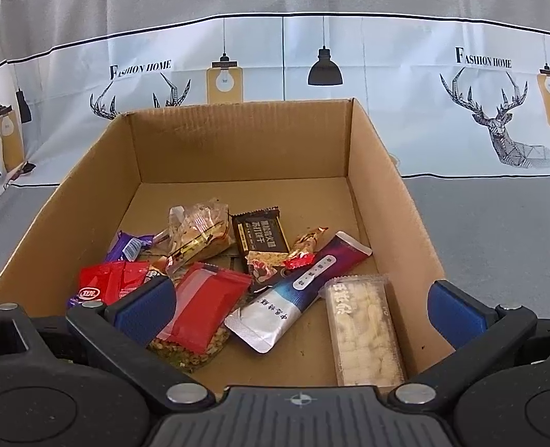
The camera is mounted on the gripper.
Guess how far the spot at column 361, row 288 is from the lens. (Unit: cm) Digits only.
28.7
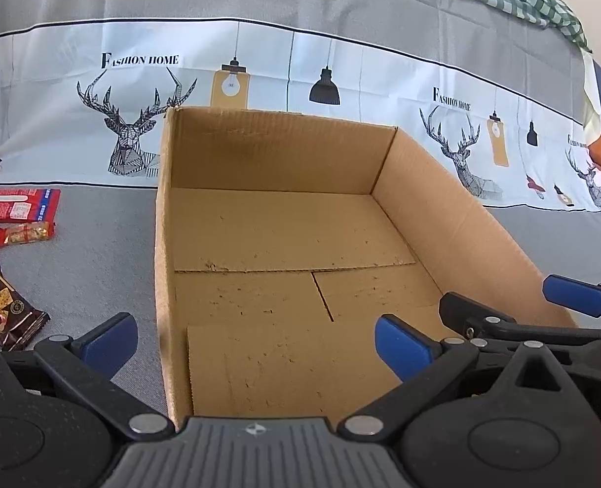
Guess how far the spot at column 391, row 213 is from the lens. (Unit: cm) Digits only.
45.6
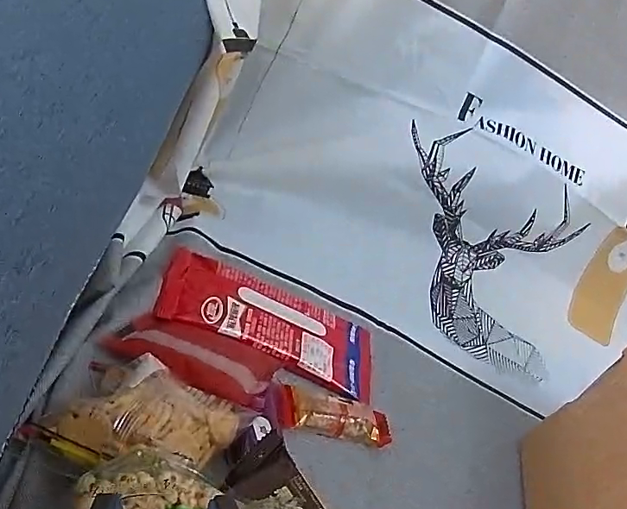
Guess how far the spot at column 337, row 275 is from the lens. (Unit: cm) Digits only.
46.5
